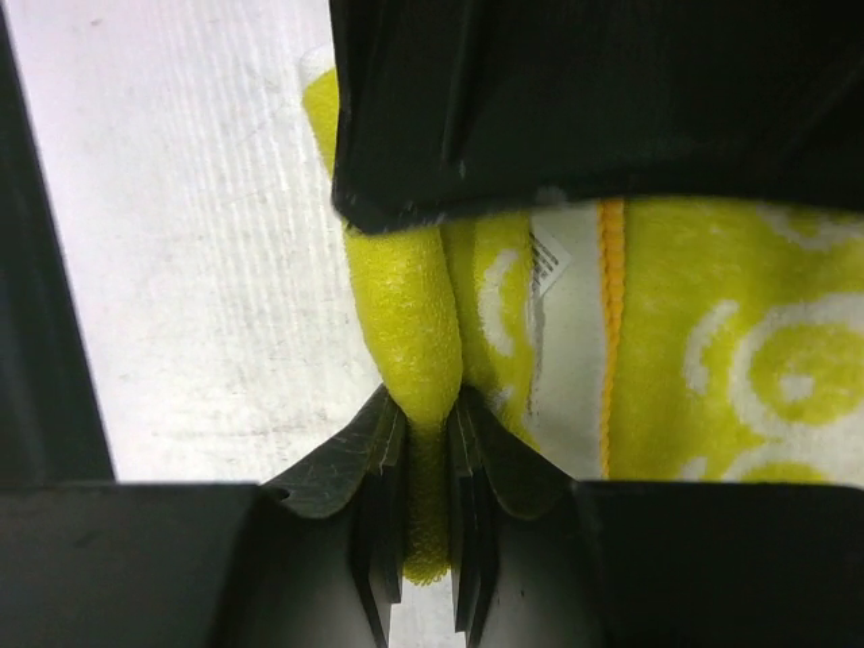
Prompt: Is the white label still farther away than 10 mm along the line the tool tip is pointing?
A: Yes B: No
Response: A

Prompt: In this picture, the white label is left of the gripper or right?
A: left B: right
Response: B

